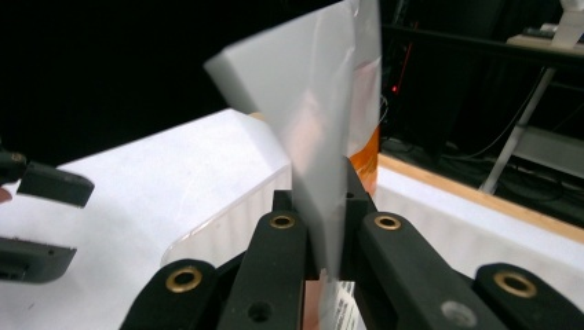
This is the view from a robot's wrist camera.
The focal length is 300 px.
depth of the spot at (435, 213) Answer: 185 millimeters
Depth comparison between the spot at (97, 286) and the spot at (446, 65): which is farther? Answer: The spot at (446, 65)
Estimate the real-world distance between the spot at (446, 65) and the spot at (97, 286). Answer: 1610 millimeters
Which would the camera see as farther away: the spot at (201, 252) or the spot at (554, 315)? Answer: The spot at (201, 252)
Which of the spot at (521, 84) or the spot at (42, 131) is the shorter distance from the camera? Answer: The spot at (42, 131)
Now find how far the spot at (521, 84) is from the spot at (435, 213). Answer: 1754 millimeters
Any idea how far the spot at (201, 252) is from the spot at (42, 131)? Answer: 952 millimeters
